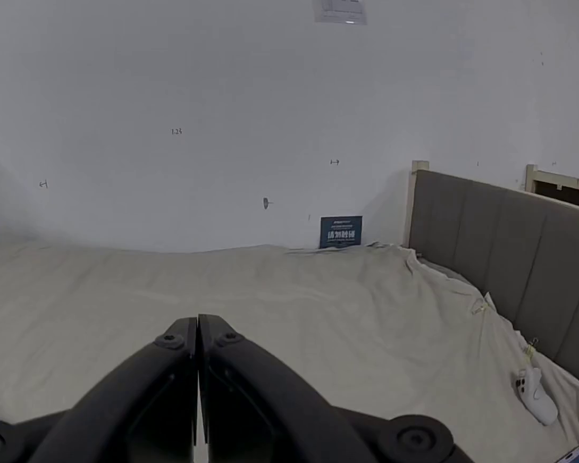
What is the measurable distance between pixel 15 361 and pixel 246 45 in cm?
120.0

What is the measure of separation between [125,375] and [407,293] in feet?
2.708

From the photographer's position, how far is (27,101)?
2.847ft

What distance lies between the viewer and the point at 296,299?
2.576 feet

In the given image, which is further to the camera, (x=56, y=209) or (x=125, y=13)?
(x=56, y=209)

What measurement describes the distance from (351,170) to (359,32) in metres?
0.557

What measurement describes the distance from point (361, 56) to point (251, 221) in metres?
0.794

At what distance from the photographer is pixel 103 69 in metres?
0.903

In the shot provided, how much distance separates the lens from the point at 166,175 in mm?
1069

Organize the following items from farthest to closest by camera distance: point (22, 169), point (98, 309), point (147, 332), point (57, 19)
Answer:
point (22, 169) > point (57, 19) > point (98, 309) > point (147, 332)

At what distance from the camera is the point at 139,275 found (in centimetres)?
85.7

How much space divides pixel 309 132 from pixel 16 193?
1.339m

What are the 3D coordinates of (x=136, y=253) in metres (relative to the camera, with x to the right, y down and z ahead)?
(-0.567, 0.097, 1.034)

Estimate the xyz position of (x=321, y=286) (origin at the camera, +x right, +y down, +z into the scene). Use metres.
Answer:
(0.093, 0.153, 0.855)

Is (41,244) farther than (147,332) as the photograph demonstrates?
Yes

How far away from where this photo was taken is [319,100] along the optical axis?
3.550 feet

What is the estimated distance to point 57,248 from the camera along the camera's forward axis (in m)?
0.961

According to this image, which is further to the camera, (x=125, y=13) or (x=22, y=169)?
(x=22, y=169)

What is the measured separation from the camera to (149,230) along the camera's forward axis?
3.664 ft

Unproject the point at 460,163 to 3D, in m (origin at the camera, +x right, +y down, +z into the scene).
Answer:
(0.797, -0.267, 1.249)

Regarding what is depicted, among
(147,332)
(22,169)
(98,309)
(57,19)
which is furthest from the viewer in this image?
(22,169)

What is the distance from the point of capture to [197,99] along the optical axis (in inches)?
39.68

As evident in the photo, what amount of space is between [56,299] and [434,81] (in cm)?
158.0
